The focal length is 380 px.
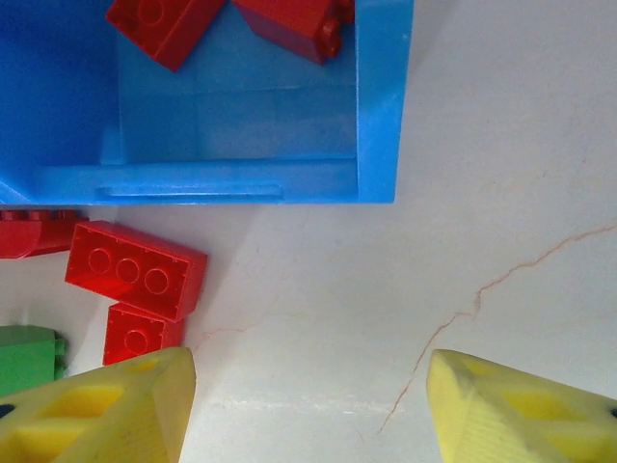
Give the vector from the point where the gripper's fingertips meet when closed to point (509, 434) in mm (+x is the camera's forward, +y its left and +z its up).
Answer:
(-35, -30, 2)

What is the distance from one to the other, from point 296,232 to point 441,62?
10.4 cm

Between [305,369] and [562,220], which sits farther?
[305,369]

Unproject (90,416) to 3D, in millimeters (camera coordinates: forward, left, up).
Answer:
(73, 42, -36)

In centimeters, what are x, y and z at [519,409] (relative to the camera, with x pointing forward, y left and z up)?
(7.2, -4.1, -3.4)

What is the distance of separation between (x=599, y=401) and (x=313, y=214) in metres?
0.14

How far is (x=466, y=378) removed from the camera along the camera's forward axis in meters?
0.07

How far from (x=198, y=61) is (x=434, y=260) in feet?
0.50

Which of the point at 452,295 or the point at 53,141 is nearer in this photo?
the point at 53,141

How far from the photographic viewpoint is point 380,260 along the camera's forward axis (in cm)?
18.4

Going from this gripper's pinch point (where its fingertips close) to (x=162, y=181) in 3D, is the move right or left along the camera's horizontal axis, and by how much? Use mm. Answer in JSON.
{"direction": "left", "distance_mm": 55}

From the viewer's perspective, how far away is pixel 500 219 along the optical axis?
17.3 centimetres

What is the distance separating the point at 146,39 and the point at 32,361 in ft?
0.58

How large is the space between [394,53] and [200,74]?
5.40 inches

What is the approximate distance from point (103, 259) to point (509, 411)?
0.602 ft

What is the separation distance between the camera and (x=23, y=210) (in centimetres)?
18.7

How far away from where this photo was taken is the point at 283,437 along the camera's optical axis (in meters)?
0.20

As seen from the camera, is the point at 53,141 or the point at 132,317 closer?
the point at 53,141

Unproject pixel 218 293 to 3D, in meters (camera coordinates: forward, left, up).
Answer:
(0.200, 0.047, -0.033)

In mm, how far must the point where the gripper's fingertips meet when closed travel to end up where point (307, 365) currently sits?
107

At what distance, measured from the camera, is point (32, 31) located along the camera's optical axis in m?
0.14

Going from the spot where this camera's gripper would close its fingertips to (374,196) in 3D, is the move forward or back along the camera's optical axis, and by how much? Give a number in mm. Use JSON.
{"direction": "forward", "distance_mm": 32}

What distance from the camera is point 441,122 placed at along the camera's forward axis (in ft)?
0.57

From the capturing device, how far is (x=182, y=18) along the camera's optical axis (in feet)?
0.55

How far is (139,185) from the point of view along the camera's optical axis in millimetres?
142
